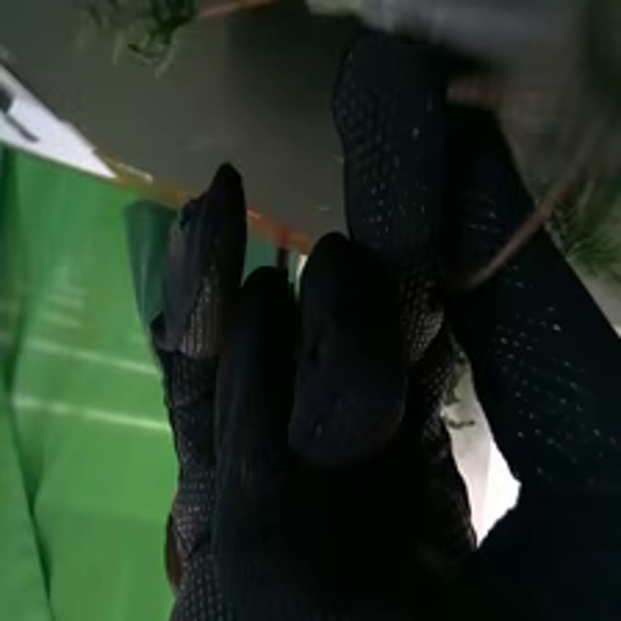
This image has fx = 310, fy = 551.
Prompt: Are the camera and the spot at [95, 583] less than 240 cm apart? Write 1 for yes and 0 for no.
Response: 1

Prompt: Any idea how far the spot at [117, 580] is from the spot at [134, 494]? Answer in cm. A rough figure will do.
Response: 22

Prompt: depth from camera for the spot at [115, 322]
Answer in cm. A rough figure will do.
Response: 116

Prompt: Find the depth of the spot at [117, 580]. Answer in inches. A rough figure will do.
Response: 52

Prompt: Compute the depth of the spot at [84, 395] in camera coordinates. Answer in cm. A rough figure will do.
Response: 115

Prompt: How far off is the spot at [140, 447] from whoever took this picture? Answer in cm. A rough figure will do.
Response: 131

